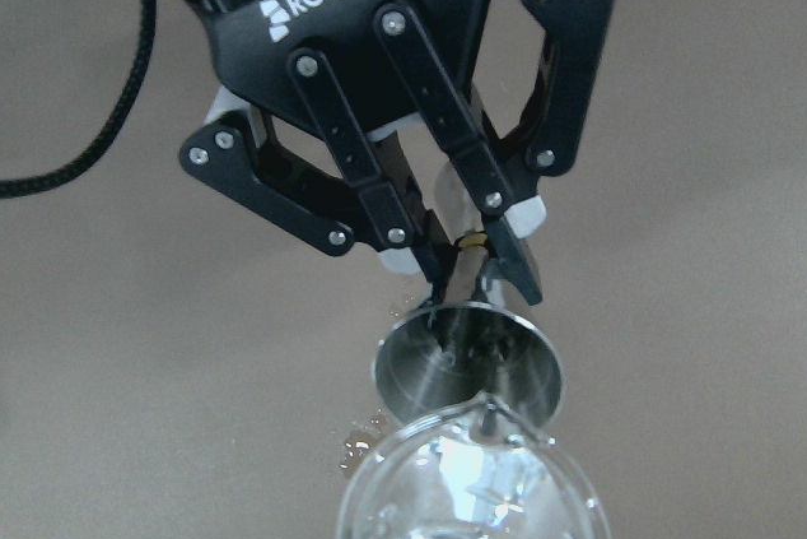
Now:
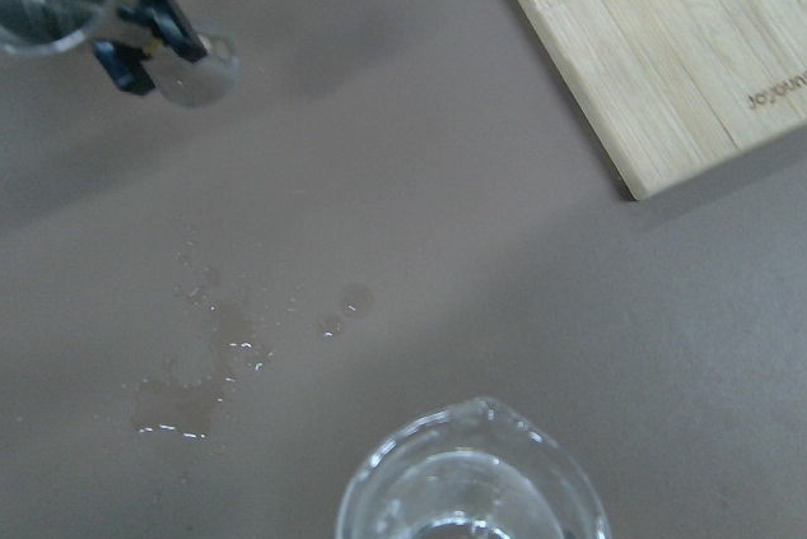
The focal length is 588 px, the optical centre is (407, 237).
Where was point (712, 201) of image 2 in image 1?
out of view
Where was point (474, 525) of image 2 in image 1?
out of view
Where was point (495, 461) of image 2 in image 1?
out of view
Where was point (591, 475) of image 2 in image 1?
out of view
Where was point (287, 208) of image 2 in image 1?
hidden
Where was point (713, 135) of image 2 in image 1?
out of view
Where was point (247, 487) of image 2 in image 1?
out of view
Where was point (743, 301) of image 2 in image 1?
out of view
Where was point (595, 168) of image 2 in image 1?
out of view
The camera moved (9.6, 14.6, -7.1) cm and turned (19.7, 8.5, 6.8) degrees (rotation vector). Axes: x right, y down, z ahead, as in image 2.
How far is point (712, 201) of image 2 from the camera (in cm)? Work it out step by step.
Same point in image 1: out of view, so can't triangulate
Estimated depth ≈ 36.4 cm
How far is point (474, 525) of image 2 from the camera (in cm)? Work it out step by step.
Same point in image 1: out of view, so can't triangulate
Estimated depth ≈ 21.2 cm
